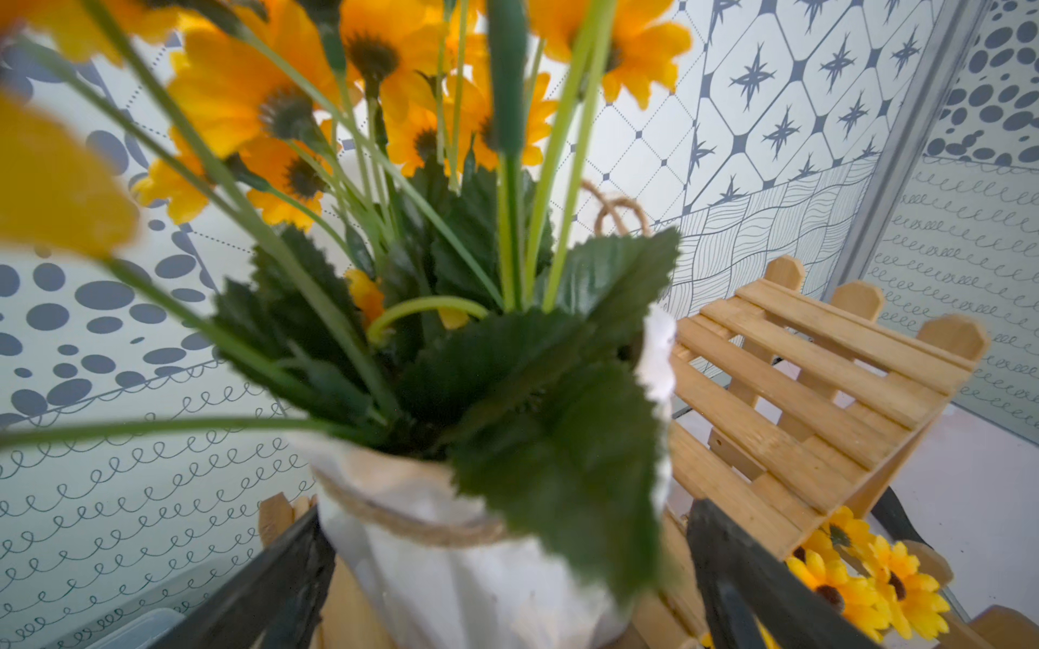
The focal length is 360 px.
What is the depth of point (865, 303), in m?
0.197
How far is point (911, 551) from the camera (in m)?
0.203
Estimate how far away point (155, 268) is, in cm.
21.7
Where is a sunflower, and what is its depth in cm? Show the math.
Location: (907, 589)
Edge pixels: (883, 598), (930, 576)
Size in the image = √((930 − 883)² + (598 − 576)²) = 52 px
Physical size ≈ 2.5 cm
Depth = focal length × physical size ÷ size in the image = 360 × 2.5 ÷ 52 = 17.3 cm
